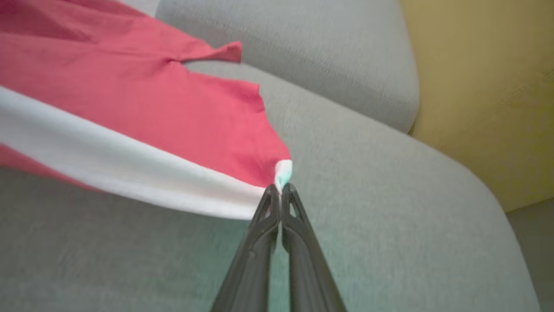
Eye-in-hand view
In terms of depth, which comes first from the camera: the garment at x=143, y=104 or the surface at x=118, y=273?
I'd say the surface at x=118, y=273.
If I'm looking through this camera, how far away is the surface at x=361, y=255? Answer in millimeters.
The surface at x=361, y=255 sits about 168 millimeters away.
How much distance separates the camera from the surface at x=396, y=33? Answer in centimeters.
The depth is 51.0 centimeters.
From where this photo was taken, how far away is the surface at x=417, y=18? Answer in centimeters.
I'd say 62.6 centimeters.
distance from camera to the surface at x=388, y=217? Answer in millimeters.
Estimated at 197 millimeters.
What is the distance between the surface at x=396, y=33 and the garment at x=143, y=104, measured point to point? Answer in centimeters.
Roughly 59.9 centimeters.
